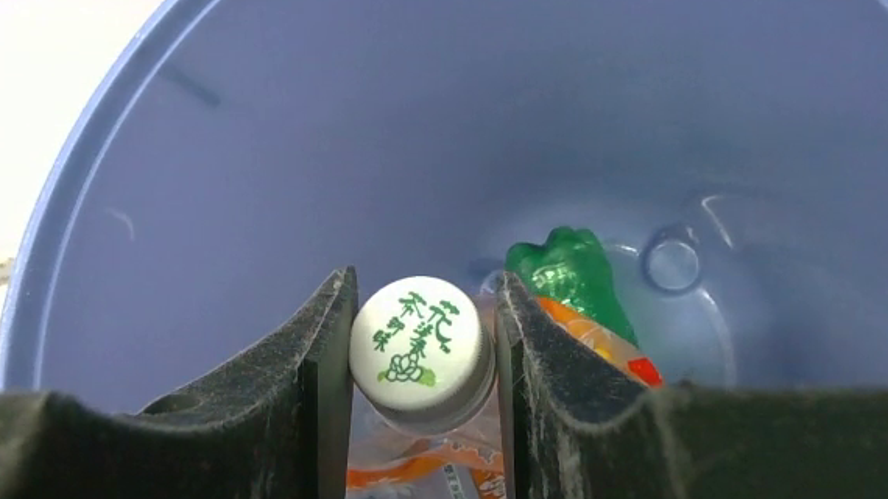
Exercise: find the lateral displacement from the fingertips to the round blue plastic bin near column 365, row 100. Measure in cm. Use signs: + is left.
+3.0
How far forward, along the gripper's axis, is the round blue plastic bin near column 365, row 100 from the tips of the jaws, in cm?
10.7
